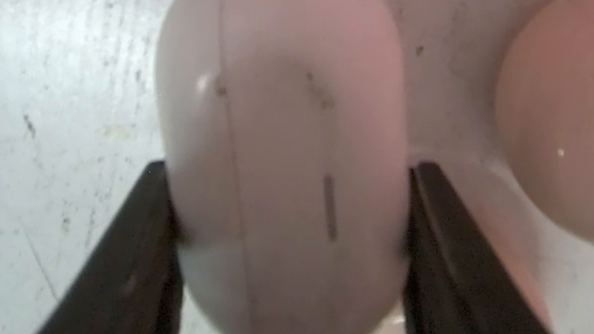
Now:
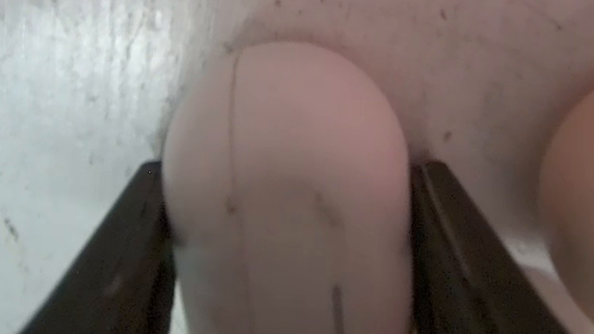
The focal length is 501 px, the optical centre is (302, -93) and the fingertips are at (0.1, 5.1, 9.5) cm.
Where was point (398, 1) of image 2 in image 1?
out of view
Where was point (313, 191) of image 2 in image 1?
[305, 70]
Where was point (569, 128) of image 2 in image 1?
[523, 40]
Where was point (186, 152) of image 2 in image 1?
[177, 31]
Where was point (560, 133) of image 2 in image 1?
[515, 46]
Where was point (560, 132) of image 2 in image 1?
[515, 45]
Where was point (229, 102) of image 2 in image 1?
out of view
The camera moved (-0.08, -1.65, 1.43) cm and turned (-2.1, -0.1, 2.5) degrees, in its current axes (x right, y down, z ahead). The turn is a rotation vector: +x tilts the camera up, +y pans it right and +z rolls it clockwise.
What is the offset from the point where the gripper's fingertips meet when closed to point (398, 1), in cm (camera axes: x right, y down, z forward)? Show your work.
Same point in image 1: out of view, so can't triangulate
Estimated depth ≈ 8.8 cm
Right of the camera = (x - centre x) × depth / focal length = (398 - 302) × 8.8 / 501 = 1.7 cm
Down from the camera = (y - centre y) × depth / focal length = (1 - (-93)) × 8.8 / 501 = 1.7 cm
From the fingertips = (right, down, depth) - fingertips = (1.7, 1.7, 8.8) - (0.1, 5.1, 9.5) = (1.6, -3.4, -0.7) cm
Between the fingers? no
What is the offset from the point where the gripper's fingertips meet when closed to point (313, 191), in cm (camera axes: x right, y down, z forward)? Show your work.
Same point in image 1: (305, 70)
Lens distortion: small
Without the rotation = (305, 70) rotated by (2.1, 0.1, -2.5) degrees = (312, 50)
Shift in y = 50 - 191 = -141 px
Pixels from centre = 50 - (-93) = 143 px
Depth = (focal length × move down - pixels from centre × move ahead) / shift = (501 × (-1.65) - 143 × 1.43) / (-141) = (-826.65 - 204.49) / (-141) = -1031.14 / (-141) = 7.3 cm
Right of the camera ≈ 0.2 cm
Down from the camera ≈ 3.9 cm
From the fingertips = (right, down, depth) - fingertips = (0.2, 3.9, 7.3) - (0.1, 5.1, 9.5) = (0.1, -1.2, -2.2) cm
Between the fingers? no
